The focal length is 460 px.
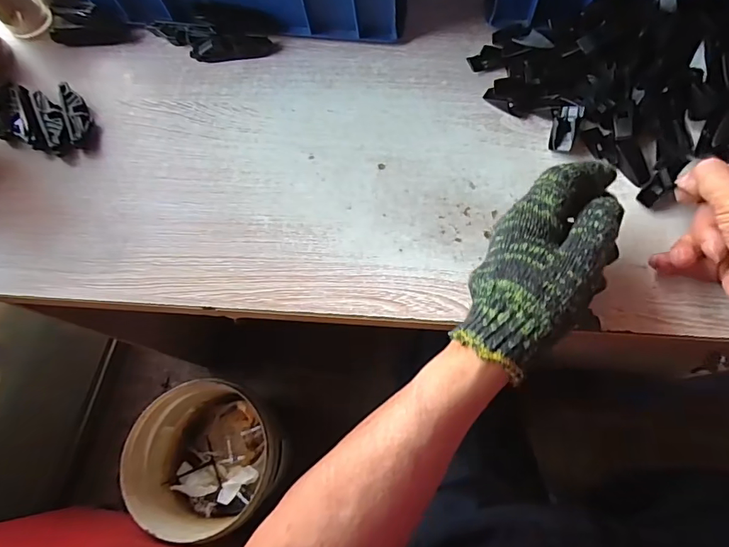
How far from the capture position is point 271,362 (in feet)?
3.74

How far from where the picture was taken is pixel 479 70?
0.43m

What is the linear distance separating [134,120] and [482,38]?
355 millimetres

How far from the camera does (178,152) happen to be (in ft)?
1.43

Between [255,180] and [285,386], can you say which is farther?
[285,386]

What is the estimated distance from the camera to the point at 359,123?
0.43m

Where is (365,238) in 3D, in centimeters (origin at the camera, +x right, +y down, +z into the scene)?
(0.2, -3.1, 39.0)

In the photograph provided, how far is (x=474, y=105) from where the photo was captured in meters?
0.42

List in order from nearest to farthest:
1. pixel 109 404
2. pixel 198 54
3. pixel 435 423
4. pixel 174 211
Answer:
1. pixel 435 423
2. pixel 174 211
3. pixel 198 54
4. pixel 109 404

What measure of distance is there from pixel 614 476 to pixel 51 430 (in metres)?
1.37

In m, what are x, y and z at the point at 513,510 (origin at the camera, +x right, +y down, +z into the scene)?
(0.139, 0.219, 0.433)

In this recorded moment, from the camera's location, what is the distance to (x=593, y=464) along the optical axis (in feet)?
3.23

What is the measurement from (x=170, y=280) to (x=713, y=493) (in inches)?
30.76

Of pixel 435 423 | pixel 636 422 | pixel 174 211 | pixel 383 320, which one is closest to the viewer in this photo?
pixel 435 423

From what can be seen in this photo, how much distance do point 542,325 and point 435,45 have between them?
31.6 cm

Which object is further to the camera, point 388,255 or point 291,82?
point 291,82

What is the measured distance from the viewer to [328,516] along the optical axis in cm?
30.0

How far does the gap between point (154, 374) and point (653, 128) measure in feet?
3.67

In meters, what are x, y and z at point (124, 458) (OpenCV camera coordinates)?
(-0.409, 0.315, 0.830)

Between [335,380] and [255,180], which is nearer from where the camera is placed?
[255,180]

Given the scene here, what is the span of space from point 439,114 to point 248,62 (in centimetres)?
20.5

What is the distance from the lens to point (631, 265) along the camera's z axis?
14.18 inches

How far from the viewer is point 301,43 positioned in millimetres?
463
